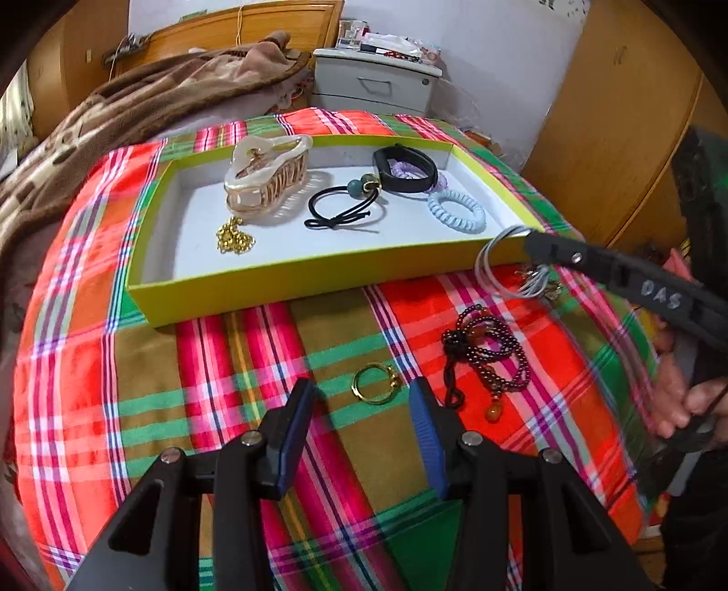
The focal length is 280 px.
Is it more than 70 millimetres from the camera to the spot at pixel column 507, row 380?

Yes.

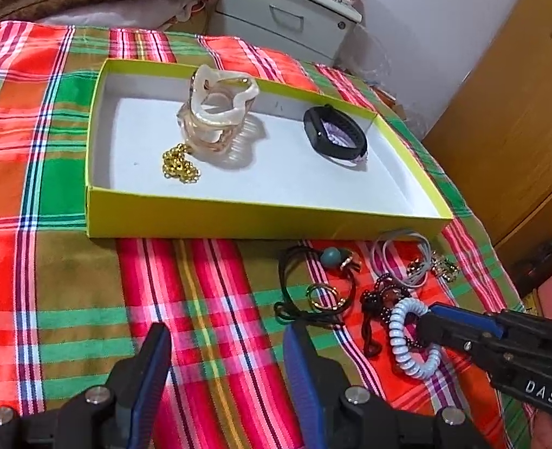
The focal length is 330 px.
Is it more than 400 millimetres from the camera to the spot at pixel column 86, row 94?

No.

